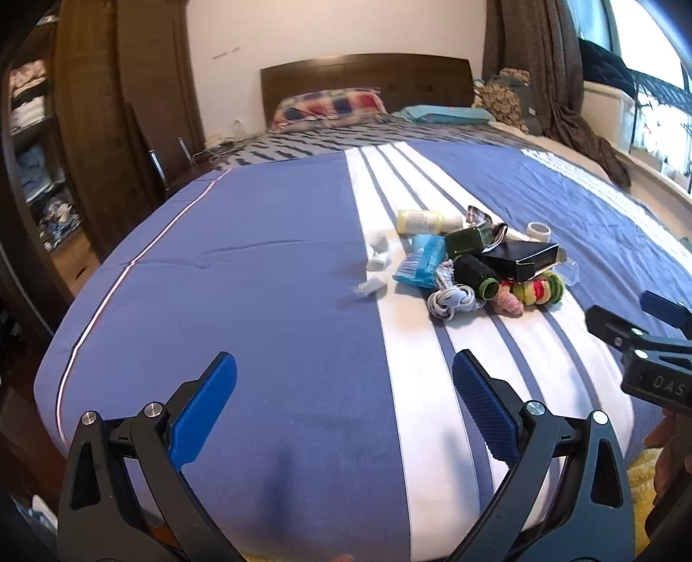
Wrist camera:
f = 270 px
Operator: For this image, is the camera closer to the black box located at (526, 257) or not, when compared with the pale yellow bottle located at (426, 221)?
Robot: Yes.
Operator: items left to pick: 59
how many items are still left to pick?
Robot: 59 items
Operator: How far does the point located at (476, 277) lie from the point of view of this shot? Answer in a sentence.
Robot: Relative to the camera, the point located at (476, 277) sits at a depth of 20.7 cm.
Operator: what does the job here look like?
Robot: probably sorting or picking up small items from a pile on the bed
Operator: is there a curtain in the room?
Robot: yes, a brown one
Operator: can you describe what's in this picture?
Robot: a bedroom seen from behind a pair of gripper jaws with blue pads, facing a big bed with a blue and white striped cover. a small heap of odds and ends sits on the bed, including a light blue packet, a bundled white cord and a black box-like item. there are pillows against a dark wooden headboard, open shelves on the left and a window with brown curtains on the right.
